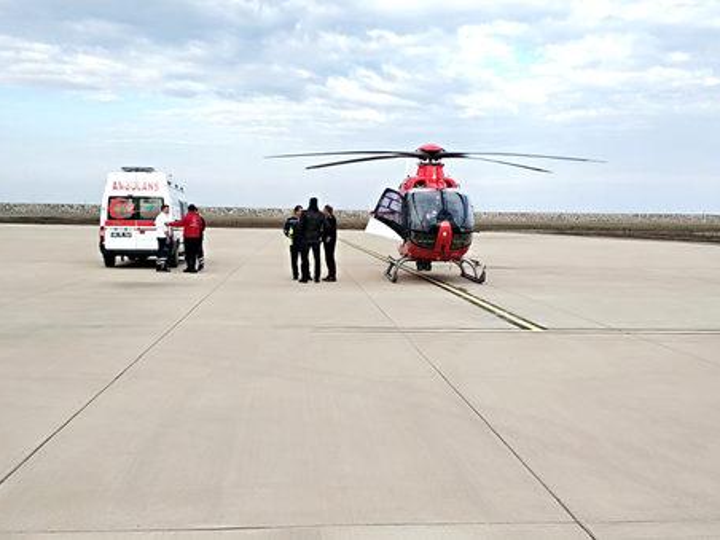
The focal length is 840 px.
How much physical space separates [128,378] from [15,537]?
3793mm

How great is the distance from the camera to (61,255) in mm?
27184

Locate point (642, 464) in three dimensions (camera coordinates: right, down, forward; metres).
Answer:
(1.80, 1.24, 5.33)

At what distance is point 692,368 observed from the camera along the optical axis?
28.7 ft

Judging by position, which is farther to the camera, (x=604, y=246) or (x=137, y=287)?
(x=604, y=246)

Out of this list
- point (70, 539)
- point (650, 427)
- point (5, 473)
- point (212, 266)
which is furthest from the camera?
point (212, 266)

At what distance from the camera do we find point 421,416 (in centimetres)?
651

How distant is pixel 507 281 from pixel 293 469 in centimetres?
1546

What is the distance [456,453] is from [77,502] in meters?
2.38

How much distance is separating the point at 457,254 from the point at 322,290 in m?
3.59

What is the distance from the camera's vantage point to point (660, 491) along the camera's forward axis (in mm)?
4819

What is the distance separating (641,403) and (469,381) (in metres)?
1.59

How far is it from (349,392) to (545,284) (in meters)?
12.8

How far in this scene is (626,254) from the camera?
3448cm

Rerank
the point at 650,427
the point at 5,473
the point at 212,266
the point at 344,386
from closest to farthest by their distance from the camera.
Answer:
1. the point at 5,473
2. the point at 650,427
3. the point at 344,386
4. the point at 212,266

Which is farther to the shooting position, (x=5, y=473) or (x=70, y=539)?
(x=5, y=473)

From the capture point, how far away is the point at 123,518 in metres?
4.29

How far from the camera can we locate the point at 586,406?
22.7 feet

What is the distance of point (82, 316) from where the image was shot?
479 inches

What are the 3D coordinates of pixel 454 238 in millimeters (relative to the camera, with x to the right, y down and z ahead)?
(2082, -699, 18375)

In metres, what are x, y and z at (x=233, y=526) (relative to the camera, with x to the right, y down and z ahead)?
(-0.63, 1.28, 4.19)

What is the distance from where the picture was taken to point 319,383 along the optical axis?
774 cm
